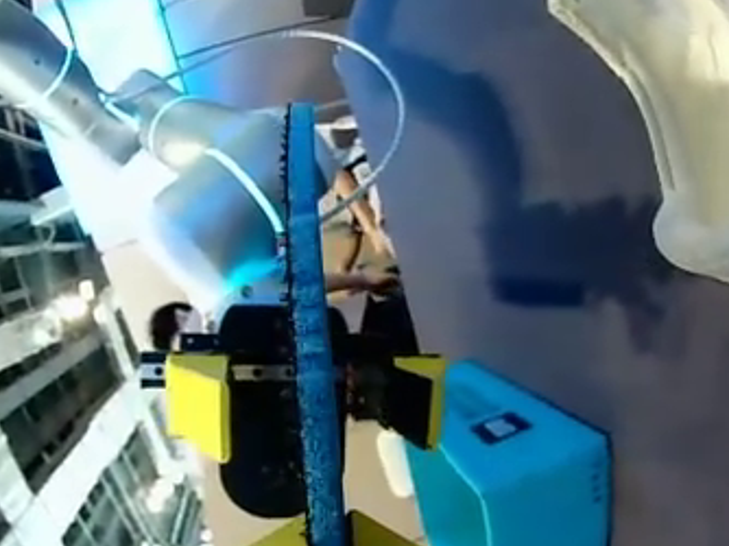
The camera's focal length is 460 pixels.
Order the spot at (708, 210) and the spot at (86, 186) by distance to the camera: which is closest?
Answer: spot at (708, 210)
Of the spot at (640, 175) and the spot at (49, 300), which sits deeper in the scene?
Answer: spot at (49, 300)
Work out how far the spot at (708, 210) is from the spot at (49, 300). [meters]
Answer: 6.49
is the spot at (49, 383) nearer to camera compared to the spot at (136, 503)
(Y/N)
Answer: Y.
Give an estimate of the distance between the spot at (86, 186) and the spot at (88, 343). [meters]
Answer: 4.69
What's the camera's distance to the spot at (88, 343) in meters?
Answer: 5.44
